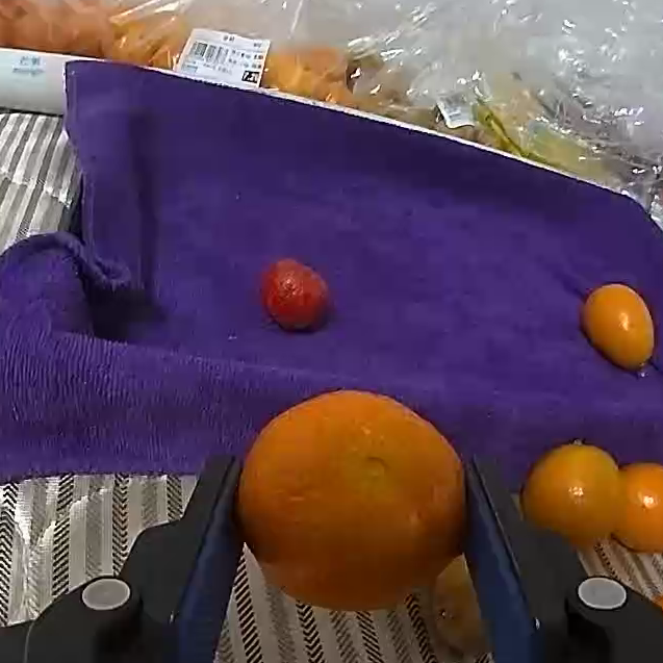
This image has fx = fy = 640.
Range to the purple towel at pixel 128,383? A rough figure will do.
~15 cm.
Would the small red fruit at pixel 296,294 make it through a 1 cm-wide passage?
Nope.
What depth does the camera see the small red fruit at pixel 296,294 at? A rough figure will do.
~23 cm.
